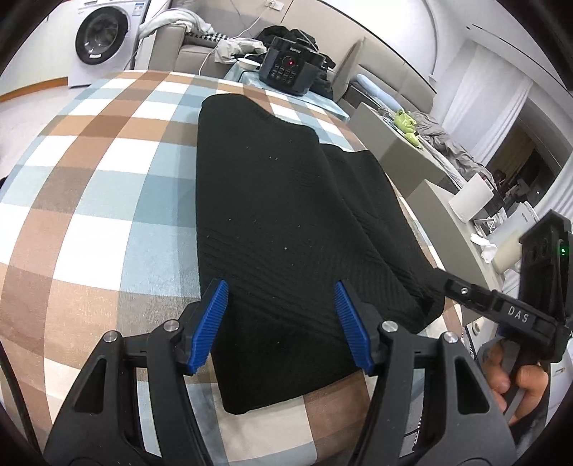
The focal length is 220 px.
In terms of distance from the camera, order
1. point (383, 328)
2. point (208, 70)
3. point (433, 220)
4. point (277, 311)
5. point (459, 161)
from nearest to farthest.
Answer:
1. point (383, 328)
2. point (277, 311)
3. point (433, 220)
4. point (208, 70)
5. point (459, 161)

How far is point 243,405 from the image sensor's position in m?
0.10

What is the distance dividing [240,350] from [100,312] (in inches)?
4.04

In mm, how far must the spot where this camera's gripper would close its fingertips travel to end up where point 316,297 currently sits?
37

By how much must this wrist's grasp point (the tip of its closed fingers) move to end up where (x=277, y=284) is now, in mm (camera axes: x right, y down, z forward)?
(-1, 1, 17)

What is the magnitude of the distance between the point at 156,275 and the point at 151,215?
0.06 meters

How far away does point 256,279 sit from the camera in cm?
14.5

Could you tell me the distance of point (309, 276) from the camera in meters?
0.16

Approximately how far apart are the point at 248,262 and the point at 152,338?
93 mm

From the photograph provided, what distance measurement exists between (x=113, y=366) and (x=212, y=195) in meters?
0.15

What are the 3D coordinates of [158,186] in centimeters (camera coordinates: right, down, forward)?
(-12.1, -4.4, 19.8)

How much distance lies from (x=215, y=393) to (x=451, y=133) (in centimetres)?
482.4

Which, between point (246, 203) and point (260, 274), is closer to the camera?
point (260, 274)

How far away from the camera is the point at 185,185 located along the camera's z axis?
214 millimetres

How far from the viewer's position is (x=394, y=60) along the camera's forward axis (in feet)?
7.70

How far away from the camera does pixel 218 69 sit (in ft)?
3.96

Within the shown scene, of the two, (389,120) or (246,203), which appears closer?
(246,203)

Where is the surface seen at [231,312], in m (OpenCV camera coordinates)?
(-0.029, 0.050, 0.128)

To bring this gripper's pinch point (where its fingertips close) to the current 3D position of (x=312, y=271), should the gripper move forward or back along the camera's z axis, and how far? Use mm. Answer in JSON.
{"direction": "forward", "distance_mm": 35}

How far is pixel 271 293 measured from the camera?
0.14 m

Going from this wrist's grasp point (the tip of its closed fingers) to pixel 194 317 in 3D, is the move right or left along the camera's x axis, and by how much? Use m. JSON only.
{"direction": "left", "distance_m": 0.034}

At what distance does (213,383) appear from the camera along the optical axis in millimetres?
119

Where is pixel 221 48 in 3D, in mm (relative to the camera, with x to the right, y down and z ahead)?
(-393, -1223, 1101)

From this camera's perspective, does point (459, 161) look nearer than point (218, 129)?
No

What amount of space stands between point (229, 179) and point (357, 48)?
3.37 m

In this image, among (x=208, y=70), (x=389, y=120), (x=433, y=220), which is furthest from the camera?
(x=208, y=70)

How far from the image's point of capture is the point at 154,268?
15.1 centimetres
